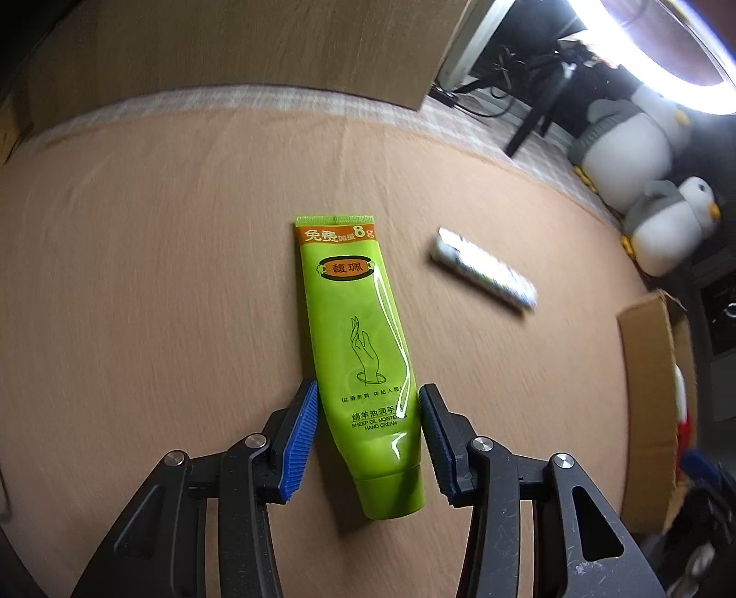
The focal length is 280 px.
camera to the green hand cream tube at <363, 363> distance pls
0.118 m or so.
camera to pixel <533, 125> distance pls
0.231 m or so.
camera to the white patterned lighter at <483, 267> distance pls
0.167 m or so.
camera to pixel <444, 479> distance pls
0.071 m or so.
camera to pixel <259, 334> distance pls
0.128 m or so.
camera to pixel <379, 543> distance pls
0.107 m or so.
